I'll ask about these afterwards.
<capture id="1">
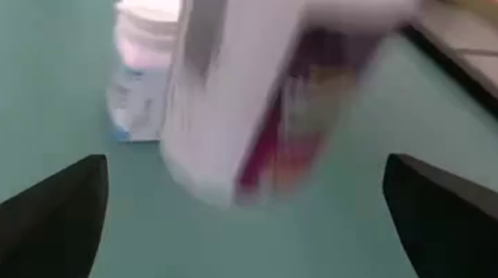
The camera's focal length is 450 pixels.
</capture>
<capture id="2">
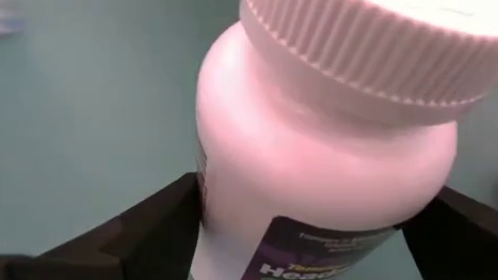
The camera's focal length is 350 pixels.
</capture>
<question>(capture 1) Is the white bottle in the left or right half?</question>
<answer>Left.</answer>
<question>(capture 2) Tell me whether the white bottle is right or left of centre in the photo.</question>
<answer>Right.</answer>
